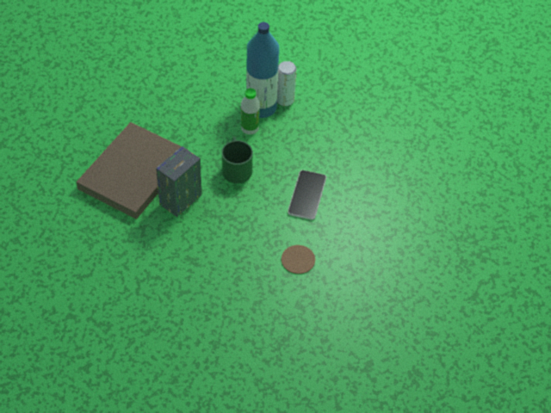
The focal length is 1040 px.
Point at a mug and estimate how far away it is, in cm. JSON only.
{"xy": [237, 161], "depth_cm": 283.2}
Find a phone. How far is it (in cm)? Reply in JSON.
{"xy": [306, 194], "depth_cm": 276.4}
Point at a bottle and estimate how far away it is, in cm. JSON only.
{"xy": [250, 112], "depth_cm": 282.3}
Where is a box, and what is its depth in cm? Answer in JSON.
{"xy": [179, 181], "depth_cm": 261.6}
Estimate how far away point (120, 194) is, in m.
2.715
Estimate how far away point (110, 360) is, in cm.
245.9
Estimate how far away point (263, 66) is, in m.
2.772
